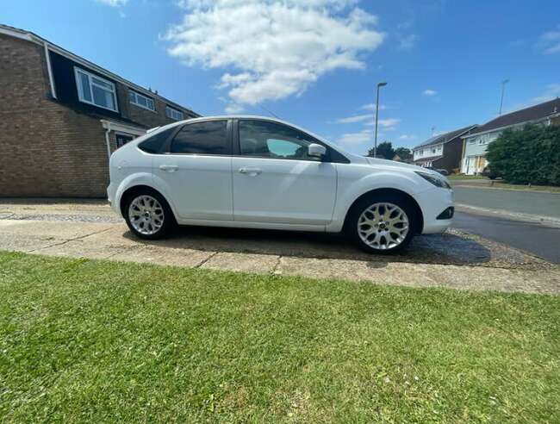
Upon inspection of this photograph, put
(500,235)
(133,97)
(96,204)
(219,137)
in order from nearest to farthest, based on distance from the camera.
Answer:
1. (219,137)
2. (500,235)
3. (96,204)
4. (133,97)

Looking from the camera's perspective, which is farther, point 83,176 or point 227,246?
point 83,176

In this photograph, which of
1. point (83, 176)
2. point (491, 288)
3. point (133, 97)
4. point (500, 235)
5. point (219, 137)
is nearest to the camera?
point (491, 288)

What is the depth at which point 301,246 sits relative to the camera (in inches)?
150

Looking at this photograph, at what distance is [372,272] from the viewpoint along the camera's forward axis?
2.90 metres

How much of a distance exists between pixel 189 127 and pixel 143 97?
618 inches

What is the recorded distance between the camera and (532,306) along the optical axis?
222 cm

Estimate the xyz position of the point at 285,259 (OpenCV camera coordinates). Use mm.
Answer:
(71, 608, 3287)

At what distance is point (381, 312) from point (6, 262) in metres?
4.07

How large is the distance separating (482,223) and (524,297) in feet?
16.1

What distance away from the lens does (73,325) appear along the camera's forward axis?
1873 millimetres

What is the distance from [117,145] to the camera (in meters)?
10.8

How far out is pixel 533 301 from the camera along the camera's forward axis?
2305 mm

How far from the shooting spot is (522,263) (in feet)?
10.8

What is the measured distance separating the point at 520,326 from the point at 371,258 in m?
1.57

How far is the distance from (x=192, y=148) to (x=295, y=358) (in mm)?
3073

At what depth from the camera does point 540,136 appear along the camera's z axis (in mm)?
19219

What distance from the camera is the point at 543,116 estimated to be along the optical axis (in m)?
29.7

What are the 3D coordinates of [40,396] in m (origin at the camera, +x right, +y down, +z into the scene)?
(-1.22, 0.94, 1.31)

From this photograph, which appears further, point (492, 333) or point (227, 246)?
point (227, 246)

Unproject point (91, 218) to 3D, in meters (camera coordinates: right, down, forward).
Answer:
(-4.23, 0.15, 5.82)

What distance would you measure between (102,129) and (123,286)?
987 centimetres

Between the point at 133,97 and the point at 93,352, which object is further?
the point at 133,97
